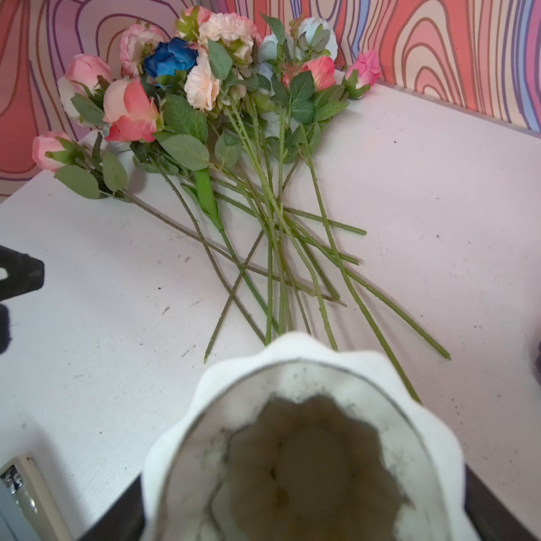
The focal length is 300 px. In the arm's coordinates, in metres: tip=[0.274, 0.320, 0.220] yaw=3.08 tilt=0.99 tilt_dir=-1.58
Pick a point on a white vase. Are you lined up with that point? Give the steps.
White vase: pixel (237, 468)
Where the gripper would land if lowered vertically: (313, 451)
Error right in the picture ≈ -0.014 m
Error up in the picture ≈ -0.006 m
Picture right, in the arm's axes = (cos(yaw), sin(yaw)) = (cos(3.08), sin(3.08)) = (-0.998, 0.062)
Picture up, in the arm's axes = (-sin(yaw), cos(yaw)) = (-0.062, -0.998)
Move = error right × picture right + error up × picture up = -0.014 × (-0.998, 0.062) + (-0.006) × (-0.062, -0.998) = (0.014, 0.005) m
New position = tip + move = (0.274, 0.320) + (0.014, 0.005) = (0.288, 0.325) m
Distance to move = √(0.014² + 0.005²) = 0.015 m
Lined up (within 0.02 m)? 0.015 < 0.02, so yes
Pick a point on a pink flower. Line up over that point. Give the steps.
Pink flower: pixel (129, 107)
Where the gripper would land if lowered vertically: (313, 451)
Error right in the picture ≈ -0.213 m
Error up in the picture ≈ 0.344 m
Picture right, in the arm's axes = (cos(yaw), sin(yaw)) = (cos(3.08), sin(3.08)) = (-0.998, 0.062)
Picture up, in the arm's axes = (-sin(yaw), cos(yaw)) = (-0.062, -0.998)
Move = error right × picture right + error up × picture up = -0.213 × (-0.998, 0.062) + 0.344 × (-0.062, -0.998) = (0.191, -0.357) m
New position = tip + move = (0.274, 0.320) + (0.191, -0.357) = (0.465, -0.037) m
Distance to move = √(0.191² + (-0.357)²) = 0.405 m
Lined up to begin with (within 0.02 m)? 0.405 ≥ 0.02, so no
